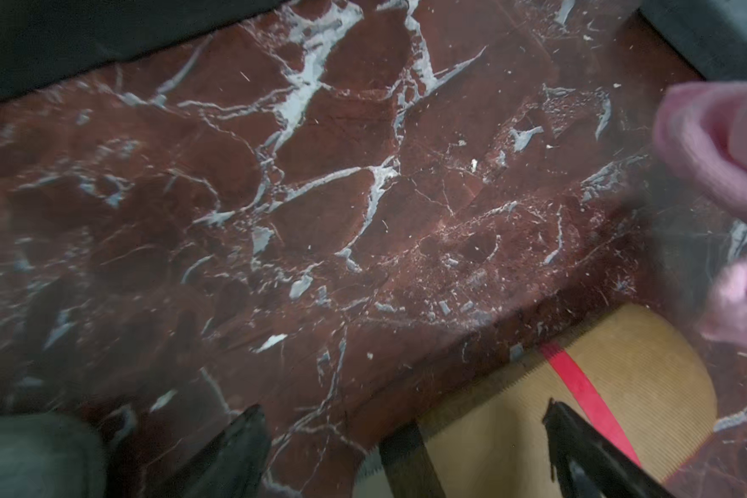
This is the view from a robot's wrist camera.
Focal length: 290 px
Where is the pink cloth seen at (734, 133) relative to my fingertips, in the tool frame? The gripper should go 0.141 m to the right, 0.076 m up and 0.069 m forward.
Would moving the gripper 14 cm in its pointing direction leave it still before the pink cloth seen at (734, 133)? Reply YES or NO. NO
